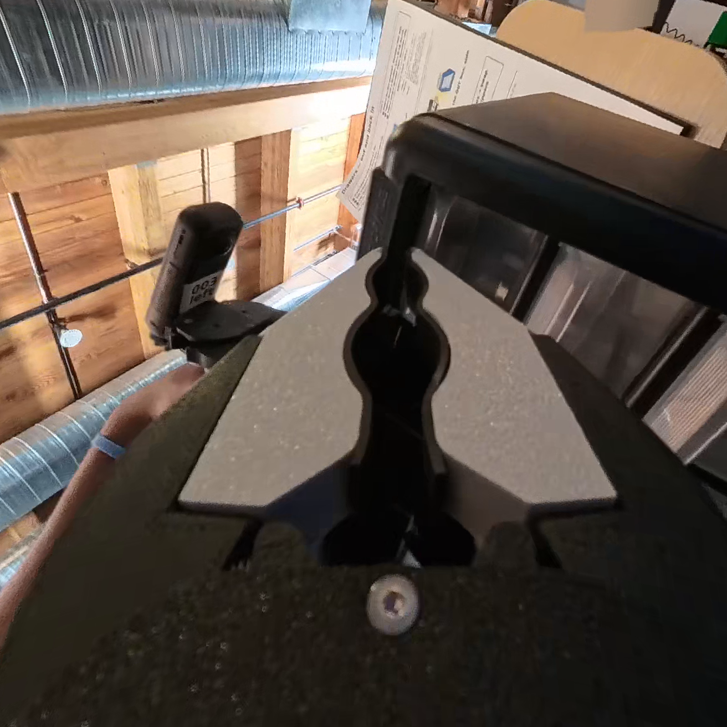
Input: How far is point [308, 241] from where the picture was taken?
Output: Around 4741 mm
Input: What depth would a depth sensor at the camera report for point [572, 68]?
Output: Around 300 mm
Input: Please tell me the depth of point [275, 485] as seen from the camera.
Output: Around 71 mm
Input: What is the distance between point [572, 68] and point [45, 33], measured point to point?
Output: Around 1848 mm
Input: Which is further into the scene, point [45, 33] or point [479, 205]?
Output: Point [45, 33]
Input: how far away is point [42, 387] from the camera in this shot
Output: Around 3326 mm
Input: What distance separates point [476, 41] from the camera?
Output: Around 377 mm
